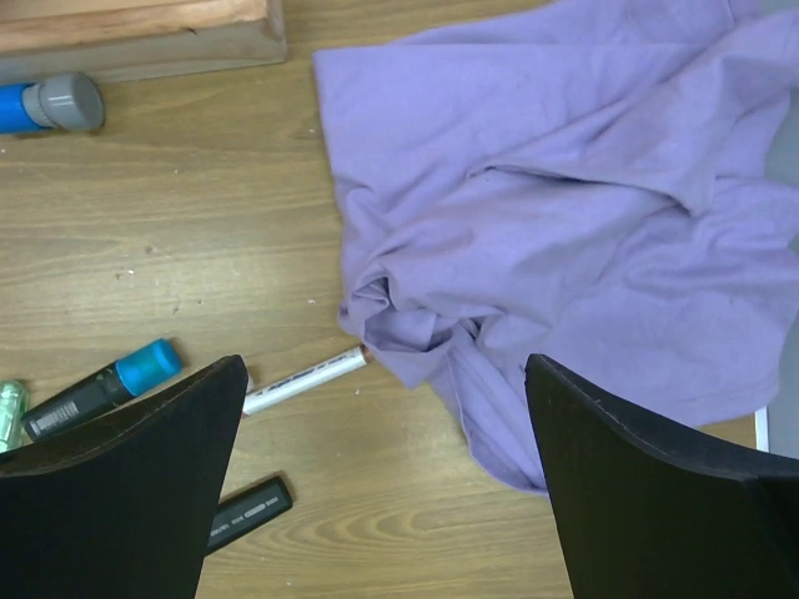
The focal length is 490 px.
1. Looking at the blue cap at (154, 365), how wide is it, in metres?
0.025
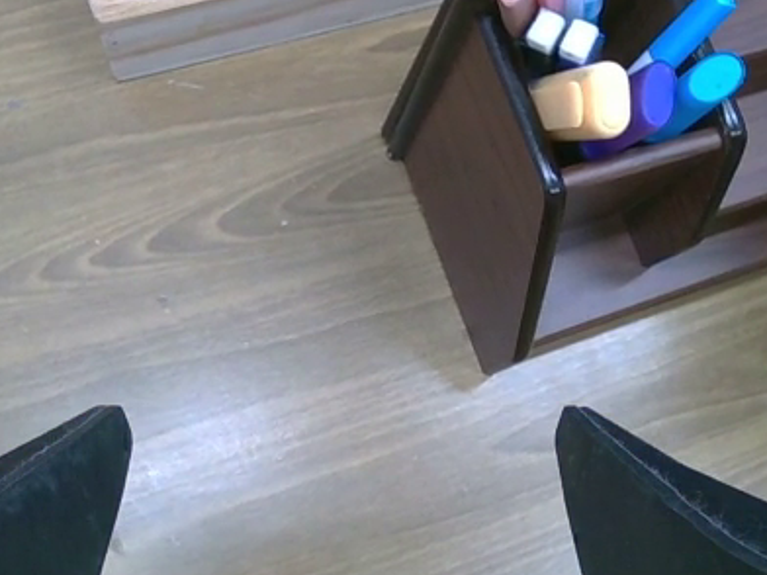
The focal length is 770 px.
2. Looking at the yellow highlighter at (584, 102), how wide is it, in metres?
0.032
